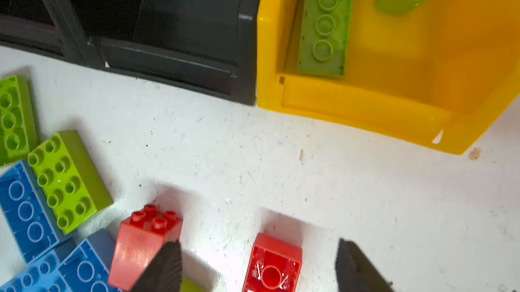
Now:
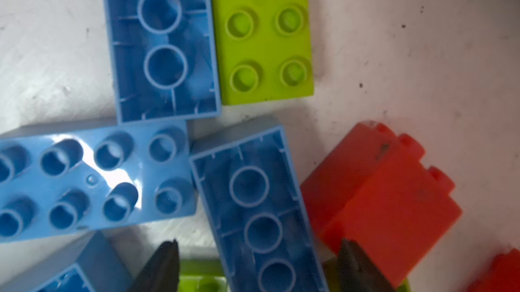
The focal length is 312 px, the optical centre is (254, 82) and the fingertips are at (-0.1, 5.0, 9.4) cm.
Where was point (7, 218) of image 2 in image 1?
out of view
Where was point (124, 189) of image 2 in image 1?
[39, 291]
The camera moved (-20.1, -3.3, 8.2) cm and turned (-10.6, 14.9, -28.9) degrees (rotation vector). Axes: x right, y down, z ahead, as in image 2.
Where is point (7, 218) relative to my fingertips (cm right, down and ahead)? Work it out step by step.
Same point in image 1: out of view, so can't triangulate
Estimated depth ≈ 9.7 cm
Right of the camera ≈ -7.7 cm
Down from the camera ≈ 4.0 cm
Offset = (right, down, depth) - fingertips = (-7.7, 4.0, 9.7) - (-0.1, 5.0, 9.4) = (-7.6, -1.0, 0.3) cm
Between the fingers? no
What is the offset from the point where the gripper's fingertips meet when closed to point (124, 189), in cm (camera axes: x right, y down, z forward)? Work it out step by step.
Same point in image 1: (39, 291)
Lens distortion: small
Without the rotation = (39, 291) rotated by (10.6, -14.9, 28.9) degrees = (-168, 92)
Disparity in x = -168 - 124 = -292 px
Pixels from centre = -168 - 254 = -422 px
Depth = (focal length × move right - pixels from centre × move ahead) / disparity = (312 × (-20.1) - (-422) × 8.2) / (-292) = (-6271.2 - (-3460.4)) / (-292) = -2810.8 / (-292) = 9.6 cm
Right of the camera ≈ -4.0 cm
Down from the camera ≈ 3.1 cm
Offset = (right, down, depth) - fingertips = (-4.0, 3.1, 9.6) - (-0.1, 5.0, 9.4) = (-3.9, -1.9, 0.2) cm
Between the fingers? maybe
